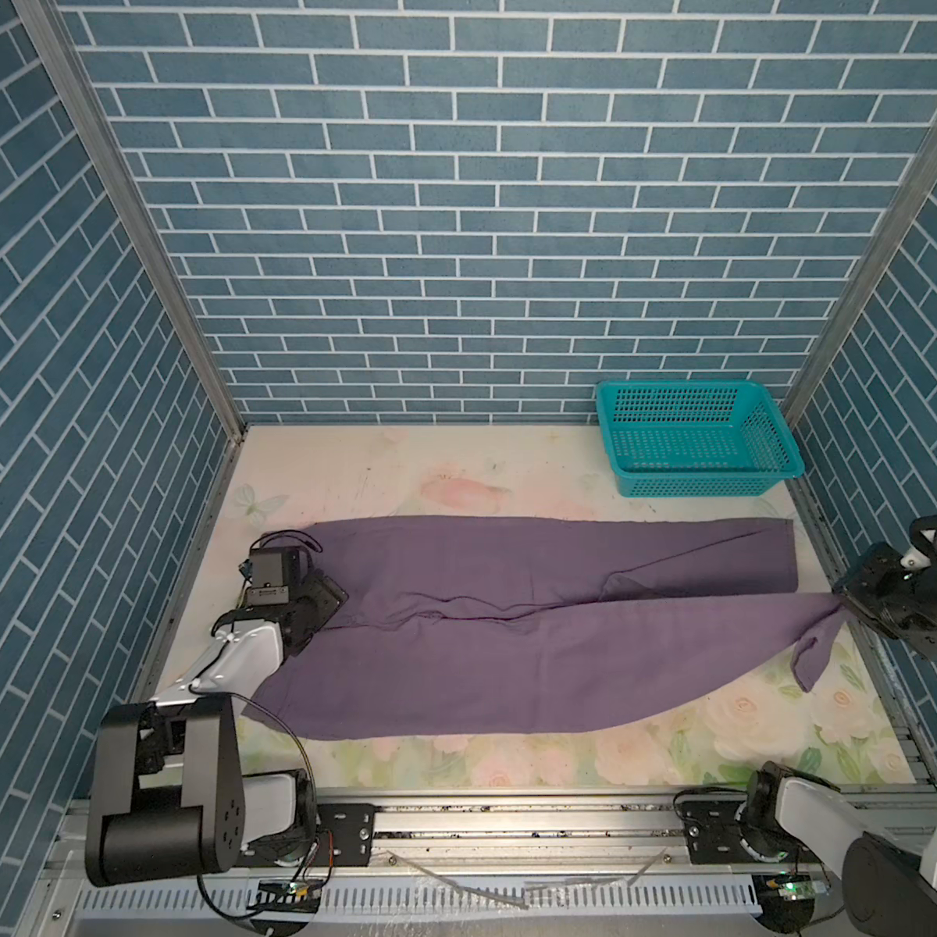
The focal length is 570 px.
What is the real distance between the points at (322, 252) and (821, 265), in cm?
85.2
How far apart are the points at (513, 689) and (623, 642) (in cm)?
19.2
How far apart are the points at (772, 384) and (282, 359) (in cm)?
99.3
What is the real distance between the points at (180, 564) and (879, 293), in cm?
133.0
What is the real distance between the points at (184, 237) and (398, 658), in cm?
76.9
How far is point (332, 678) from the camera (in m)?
0.878
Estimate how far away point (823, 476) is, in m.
1.151
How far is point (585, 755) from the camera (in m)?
0.824
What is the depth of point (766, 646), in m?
0.722
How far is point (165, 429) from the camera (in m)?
1.008
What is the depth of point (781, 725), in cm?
85.4
